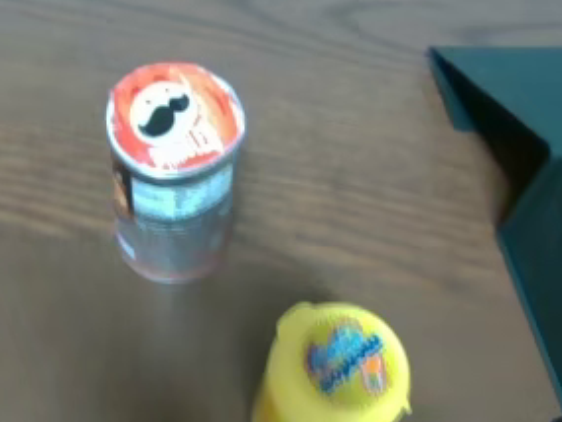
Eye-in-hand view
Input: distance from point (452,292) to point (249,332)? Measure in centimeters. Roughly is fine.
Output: ~13 centimeters
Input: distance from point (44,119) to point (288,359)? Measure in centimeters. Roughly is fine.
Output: ~26 centimeters
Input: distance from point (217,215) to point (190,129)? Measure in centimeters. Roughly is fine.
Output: ~5 centimeters
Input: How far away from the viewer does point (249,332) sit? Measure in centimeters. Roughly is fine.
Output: ~35 centimeters
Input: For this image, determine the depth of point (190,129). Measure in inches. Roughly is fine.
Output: ~12 inches
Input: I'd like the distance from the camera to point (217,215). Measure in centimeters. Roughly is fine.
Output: ~33 centimeters
